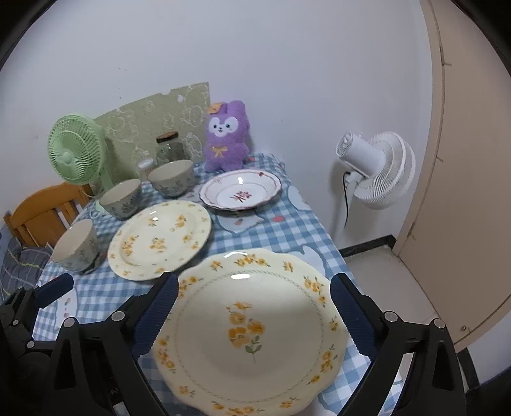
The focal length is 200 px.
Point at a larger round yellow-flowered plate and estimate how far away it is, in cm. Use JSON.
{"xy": [158, 240], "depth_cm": 34.5}
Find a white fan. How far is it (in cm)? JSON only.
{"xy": [382, 164], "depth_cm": 52.4}
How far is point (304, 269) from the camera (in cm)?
23.4
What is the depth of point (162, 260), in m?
0.301
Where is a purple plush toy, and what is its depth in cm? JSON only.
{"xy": [227, 126], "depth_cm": 51.1}
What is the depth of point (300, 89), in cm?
55.1
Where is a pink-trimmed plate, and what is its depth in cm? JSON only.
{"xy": [240, 189], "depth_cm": 46.3}
